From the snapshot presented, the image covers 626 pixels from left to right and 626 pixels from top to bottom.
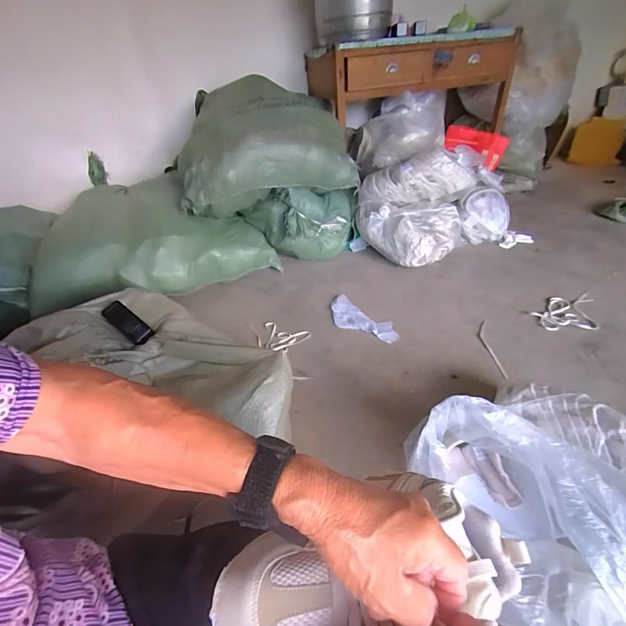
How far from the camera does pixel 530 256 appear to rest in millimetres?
1443

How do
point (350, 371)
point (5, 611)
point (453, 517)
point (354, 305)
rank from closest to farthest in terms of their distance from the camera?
point (5, 611)
point (453, 517)
point (350, 371)
point (354, 305)

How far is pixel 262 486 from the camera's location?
0.210m

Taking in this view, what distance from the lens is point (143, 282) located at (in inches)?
48.76

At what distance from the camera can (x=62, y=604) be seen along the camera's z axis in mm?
211

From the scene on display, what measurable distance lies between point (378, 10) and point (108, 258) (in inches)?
63.18

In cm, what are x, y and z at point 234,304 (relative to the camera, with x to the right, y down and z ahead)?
(-30.2, -3.1, 128.4)

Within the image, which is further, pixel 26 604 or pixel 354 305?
pixel 354 305

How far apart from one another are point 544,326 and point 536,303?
0.129 m

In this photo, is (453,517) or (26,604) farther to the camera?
(453,517)

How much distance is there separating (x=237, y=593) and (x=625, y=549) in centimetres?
49.4

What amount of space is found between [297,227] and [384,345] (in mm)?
639

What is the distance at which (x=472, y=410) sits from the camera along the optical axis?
585 mm

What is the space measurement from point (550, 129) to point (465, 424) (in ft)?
8.167

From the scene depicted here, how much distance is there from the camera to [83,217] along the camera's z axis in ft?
4.763

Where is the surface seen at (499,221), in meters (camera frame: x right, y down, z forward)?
(0.823, -0.405, 1.493)

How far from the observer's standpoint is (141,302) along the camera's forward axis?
2.990 feet

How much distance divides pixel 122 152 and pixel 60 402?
2.058 m

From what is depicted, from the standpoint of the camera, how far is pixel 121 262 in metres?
1.211

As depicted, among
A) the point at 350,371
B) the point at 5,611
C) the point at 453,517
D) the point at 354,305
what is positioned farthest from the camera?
the point at 354,305

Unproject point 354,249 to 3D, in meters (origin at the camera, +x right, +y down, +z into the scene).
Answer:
(0.202, -0.308, 1.633)

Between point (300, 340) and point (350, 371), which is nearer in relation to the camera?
point (350, 371)

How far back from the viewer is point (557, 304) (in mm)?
1152
